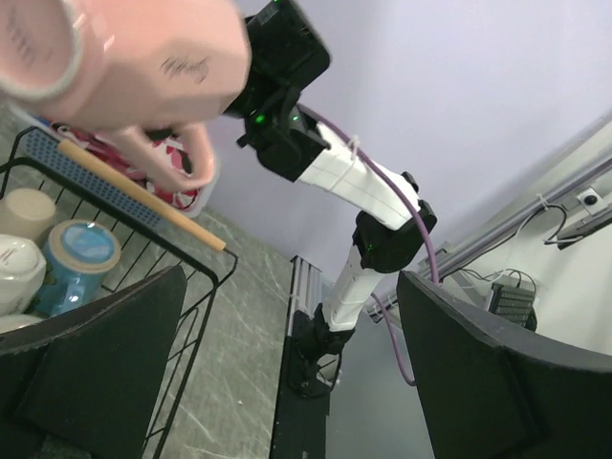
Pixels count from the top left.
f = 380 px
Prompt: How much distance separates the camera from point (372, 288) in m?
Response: It's about 0.627 m away.

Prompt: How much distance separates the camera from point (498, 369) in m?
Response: It's about 0.072 m away.

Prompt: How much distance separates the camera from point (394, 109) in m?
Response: It's about 0.806 m away.

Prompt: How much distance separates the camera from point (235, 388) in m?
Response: It's about 0.653 m away.

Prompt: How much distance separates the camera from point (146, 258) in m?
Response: It's about 0.696 m away.

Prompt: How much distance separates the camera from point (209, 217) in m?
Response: It's about 0.892 m away.

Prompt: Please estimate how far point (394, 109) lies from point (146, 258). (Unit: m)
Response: That's roughly 0.591 m.

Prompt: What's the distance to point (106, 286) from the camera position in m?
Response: Somewhere near 0.607 m.

